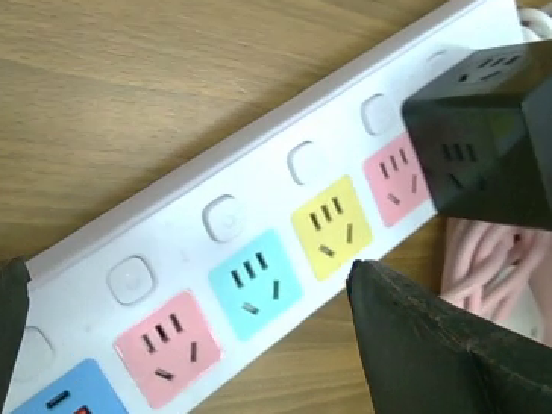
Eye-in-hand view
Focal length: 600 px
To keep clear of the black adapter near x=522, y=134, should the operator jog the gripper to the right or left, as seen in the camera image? Left
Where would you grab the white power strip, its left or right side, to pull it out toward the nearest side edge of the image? Left
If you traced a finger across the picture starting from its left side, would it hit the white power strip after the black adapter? No
